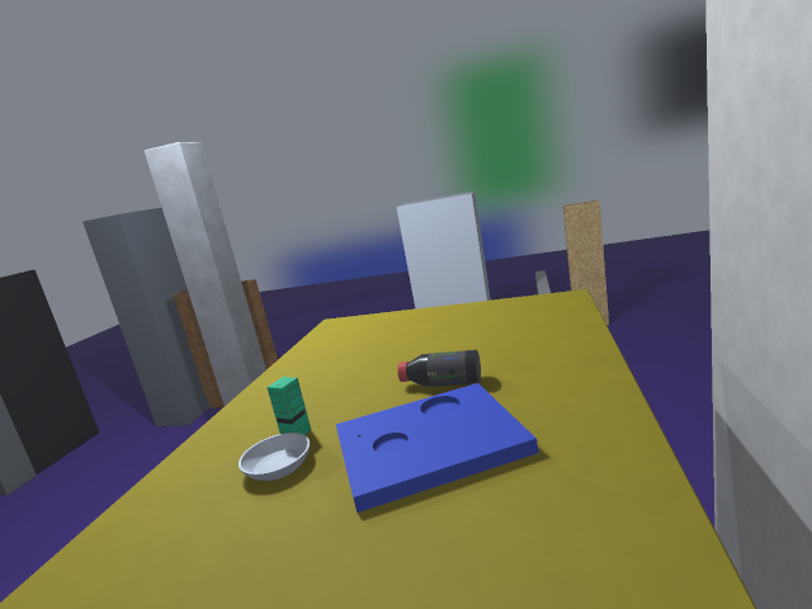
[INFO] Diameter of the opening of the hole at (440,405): 5.2 cm
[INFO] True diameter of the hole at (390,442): 4.3 cm
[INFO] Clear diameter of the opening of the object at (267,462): 8.1 cm
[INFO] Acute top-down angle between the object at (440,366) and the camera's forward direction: 73 degrees
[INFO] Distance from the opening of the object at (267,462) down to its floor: 1.6 cm
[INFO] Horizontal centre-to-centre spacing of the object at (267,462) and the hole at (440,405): 21.4 cm
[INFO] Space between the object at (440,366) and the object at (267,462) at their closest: 17.2 cm
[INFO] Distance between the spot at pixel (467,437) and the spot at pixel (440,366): 16.7 cm
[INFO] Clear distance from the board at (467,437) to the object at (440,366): 1.7 cm
